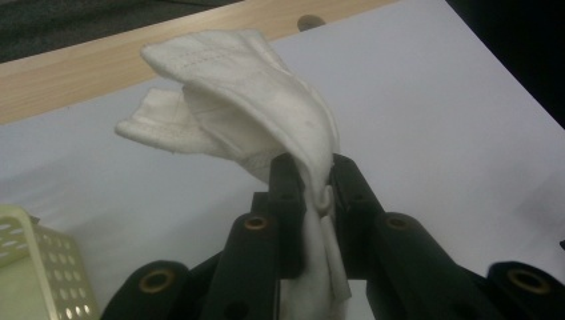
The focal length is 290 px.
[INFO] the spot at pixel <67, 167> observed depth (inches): 12
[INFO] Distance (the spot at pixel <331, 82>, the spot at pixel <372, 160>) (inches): 5
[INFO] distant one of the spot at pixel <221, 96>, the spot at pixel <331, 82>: spot at pixel <331, 82>
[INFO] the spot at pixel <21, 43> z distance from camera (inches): 41
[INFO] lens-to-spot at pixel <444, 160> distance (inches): 15
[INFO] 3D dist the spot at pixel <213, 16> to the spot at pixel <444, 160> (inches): 15
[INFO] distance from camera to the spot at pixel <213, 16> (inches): 17
